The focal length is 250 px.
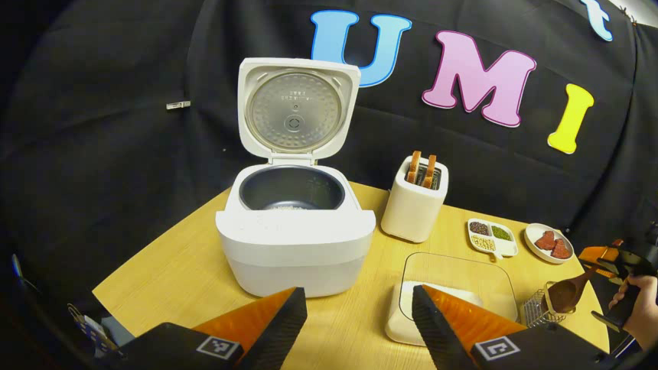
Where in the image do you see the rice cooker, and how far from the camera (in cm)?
(296, 238), 30.0 cm

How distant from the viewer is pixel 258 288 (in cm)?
35.0

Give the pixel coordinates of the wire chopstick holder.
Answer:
(543, 309)

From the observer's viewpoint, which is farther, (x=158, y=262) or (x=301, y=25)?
(x=301, y=25)

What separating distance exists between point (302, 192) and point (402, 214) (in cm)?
23.6

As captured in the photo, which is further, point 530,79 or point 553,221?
point 553,221

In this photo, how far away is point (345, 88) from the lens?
45.6 centimetres

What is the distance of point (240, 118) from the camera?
0.467 metres

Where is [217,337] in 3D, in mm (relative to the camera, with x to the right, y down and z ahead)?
(-53, 78, 82)

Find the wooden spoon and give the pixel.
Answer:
[568, 292]

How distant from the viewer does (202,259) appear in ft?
1.493

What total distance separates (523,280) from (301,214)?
55.9cm

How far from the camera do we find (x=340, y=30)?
0.636m

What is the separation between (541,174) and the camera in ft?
2.098

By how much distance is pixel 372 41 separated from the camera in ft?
2.073

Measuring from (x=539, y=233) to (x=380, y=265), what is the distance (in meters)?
0.583

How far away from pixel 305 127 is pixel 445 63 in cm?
49.2

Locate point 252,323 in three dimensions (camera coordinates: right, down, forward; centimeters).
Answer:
(-4.1, 7.9, 10.0)

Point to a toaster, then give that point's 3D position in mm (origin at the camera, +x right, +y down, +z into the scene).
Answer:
(415, 206), at (188, 53, 511)

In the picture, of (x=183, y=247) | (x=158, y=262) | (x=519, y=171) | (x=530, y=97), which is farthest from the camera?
(x=519, y=171)

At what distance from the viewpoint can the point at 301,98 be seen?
46.7 centimetres
